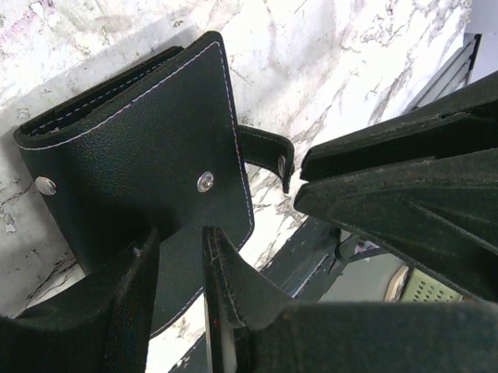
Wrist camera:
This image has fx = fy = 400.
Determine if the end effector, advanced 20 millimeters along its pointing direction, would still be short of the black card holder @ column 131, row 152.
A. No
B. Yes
A.
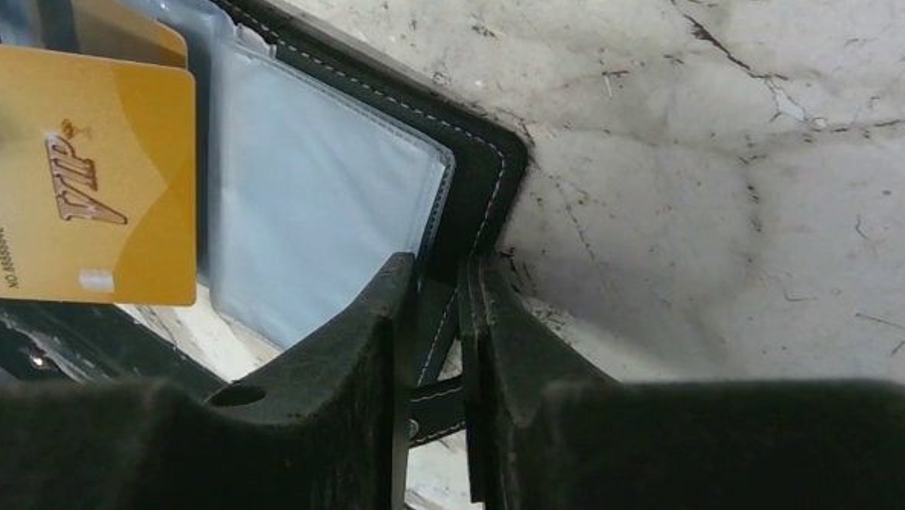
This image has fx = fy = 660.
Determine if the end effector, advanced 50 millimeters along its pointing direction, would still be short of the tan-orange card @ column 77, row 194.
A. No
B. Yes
A.
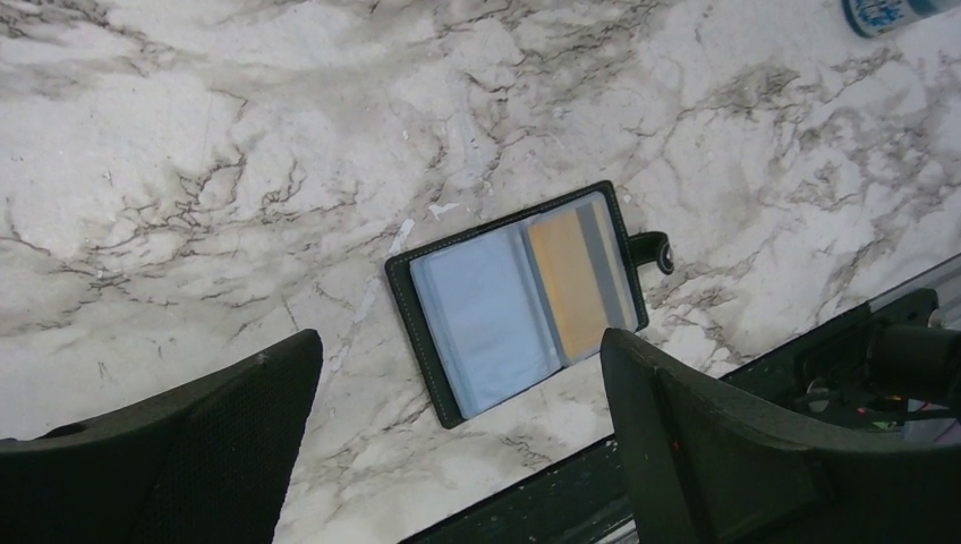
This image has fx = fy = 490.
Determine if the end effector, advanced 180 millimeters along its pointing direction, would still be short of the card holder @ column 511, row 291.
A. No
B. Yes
A.
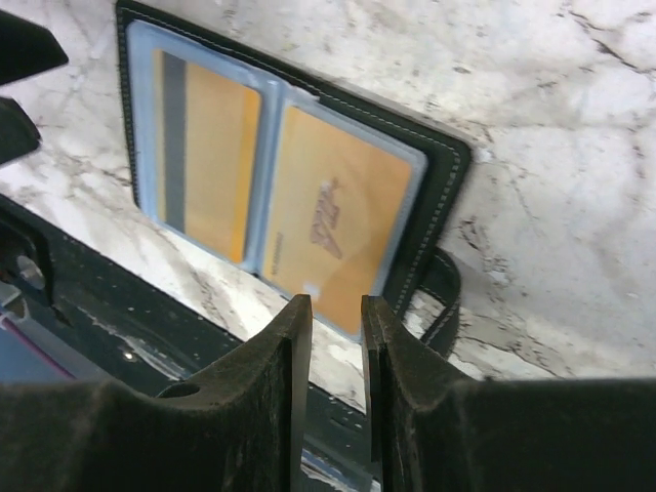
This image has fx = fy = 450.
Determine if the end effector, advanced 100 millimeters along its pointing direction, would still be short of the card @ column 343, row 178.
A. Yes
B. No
B.
